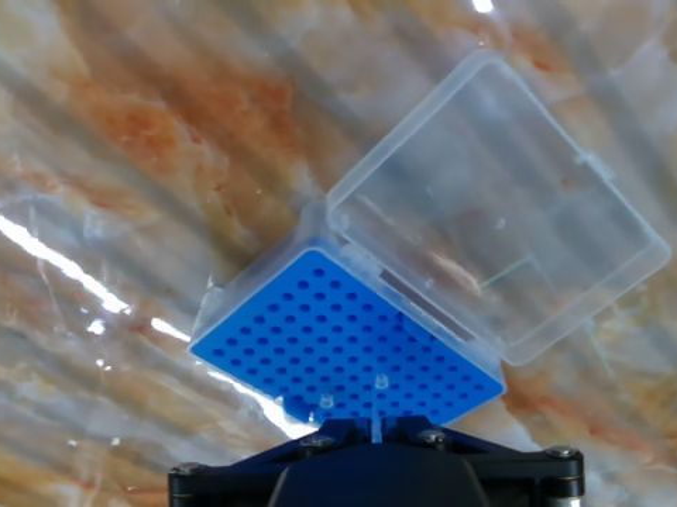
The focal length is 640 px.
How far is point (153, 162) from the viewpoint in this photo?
0.851 feet

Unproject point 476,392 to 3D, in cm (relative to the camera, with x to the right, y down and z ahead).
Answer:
(6.4, 6.5, 29.2)

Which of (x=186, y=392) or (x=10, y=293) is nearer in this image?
(x=10, y=293)

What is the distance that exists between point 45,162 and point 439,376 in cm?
18.7

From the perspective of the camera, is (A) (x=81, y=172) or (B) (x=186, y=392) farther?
(B) (x=186, y=392)

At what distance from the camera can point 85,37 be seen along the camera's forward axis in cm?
22.9

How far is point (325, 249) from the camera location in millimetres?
243

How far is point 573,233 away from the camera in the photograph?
275 millimetres

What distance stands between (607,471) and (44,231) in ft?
1.137

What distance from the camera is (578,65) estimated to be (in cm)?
22.8

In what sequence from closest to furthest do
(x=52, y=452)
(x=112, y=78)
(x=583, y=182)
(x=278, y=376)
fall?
(x=112, y=78) < (x=583, y=182) < (x=278, y=376) < (x=52, y=452)

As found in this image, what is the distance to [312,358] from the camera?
280 mm

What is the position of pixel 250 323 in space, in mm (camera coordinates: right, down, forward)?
(-36, 29, 267)

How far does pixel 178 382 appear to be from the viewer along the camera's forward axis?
1.129 feet

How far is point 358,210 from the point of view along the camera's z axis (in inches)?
10.52

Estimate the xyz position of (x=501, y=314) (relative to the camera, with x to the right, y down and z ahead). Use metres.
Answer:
(0.079, 0.030, 0.305)

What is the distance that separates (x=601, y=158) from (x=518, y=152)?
34 mm

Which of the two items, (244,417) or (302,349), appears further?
(244,417)

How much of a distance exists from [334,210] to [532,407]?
7.05 inches

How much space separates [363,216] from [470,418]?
0.158m

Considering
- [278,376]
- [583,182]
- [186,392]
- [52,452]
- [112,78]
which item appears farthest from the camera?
[52,452]

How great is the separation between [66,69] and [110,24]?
0.025 meters

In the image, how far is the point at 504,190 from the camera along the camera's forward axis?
262 millimetres
